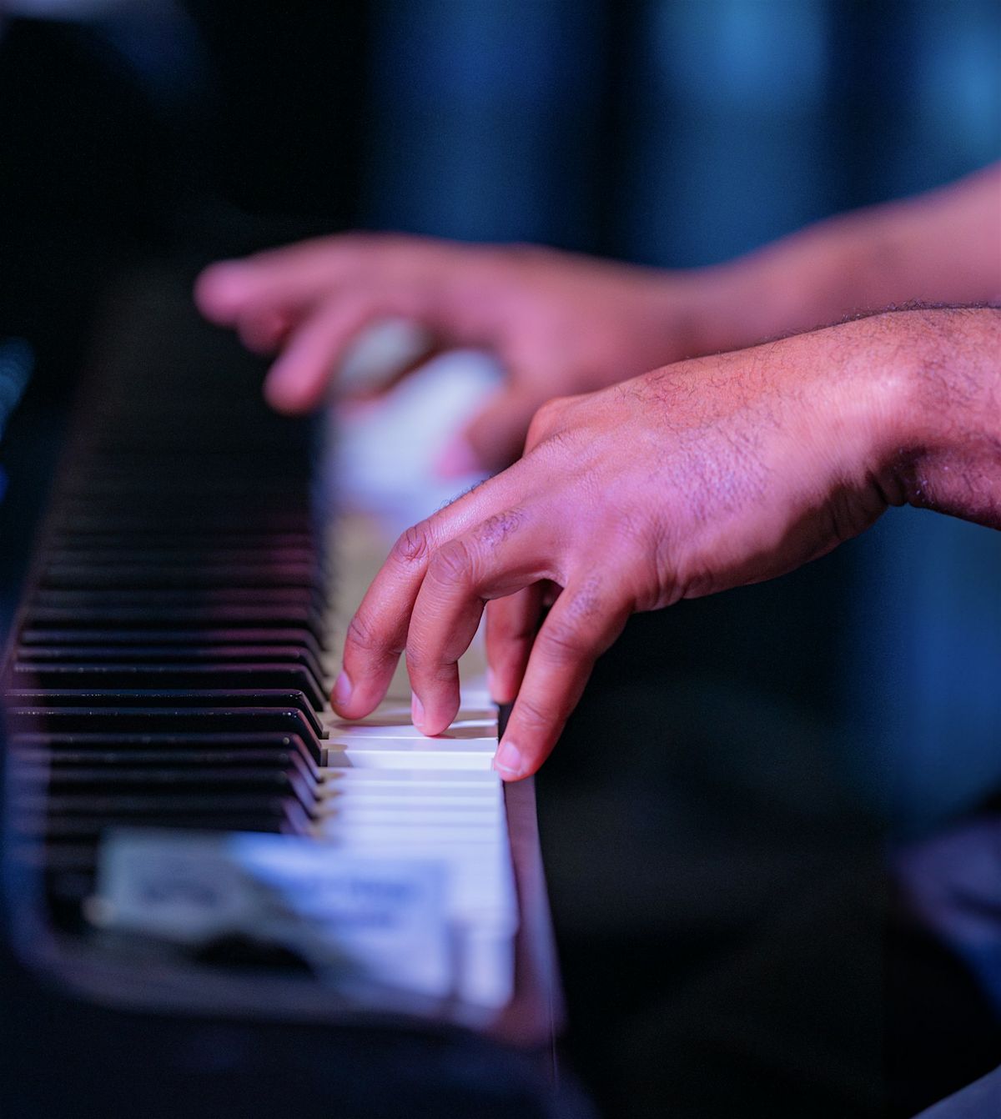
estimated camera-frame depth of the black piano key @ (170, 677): 53.6 cm
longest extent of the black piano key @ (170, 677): 9.3 cm
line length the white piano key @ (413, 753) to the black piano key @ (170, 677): 7.8 cm
